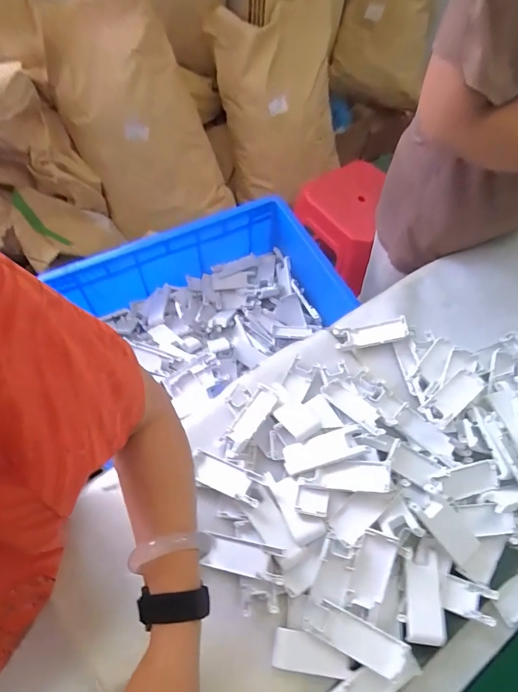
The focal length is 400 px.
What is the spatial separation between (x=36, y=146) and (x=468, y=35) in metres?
1.06

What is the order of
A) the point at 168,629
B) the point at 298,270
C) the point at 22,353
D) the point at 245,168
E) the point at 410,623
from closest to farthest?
the point at 22,353, the point at 168,629, the point at 410,623, the point at 298,270, the point at 245,168

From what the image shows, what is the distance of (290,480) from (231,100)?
4.625ft

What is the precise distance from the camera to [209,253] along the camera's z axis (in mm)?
901

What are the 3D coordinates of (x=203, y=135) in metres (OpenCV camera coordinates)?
(-0.187, -0.668, 1.438)

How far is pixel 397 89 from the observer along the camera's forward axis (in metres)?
1.94

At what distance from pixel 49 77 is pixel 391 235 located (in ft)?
3.48

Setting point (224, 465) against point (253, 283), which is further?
point (253, 283)

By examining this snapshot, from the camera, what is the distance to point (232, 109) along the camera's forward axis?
1.53 metres

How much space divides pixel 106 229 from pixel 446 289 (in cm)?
114.0

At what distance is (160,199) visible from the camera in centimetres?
148.2

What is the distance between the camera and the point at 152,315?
0.84 metres

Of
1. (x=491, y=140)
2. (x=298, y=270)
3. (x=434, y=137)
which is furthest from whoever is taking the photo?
(x=298, y=270)

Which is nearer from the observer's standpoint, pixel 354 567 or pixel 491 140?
pixel 354 567

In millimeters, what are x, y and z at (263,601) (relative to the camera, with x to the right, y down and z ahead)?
(4, 295, 413)

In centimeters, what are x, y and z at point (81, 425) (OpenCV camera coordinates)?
(-10.0, 4.7, 21.7)

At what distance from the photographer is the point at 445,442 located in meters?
0.52

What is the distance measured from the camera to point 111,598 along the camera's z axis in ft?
1.37

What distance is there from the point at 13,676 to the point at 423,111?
92.0 centimetres

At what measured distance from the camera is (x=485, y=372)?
0.59 m

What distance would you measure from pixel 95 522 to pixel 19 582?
22.8 centimetres

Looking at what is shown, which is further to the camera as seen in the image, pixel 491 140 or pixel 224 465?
pixel 491 140

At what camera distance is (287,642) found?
38.6 cm
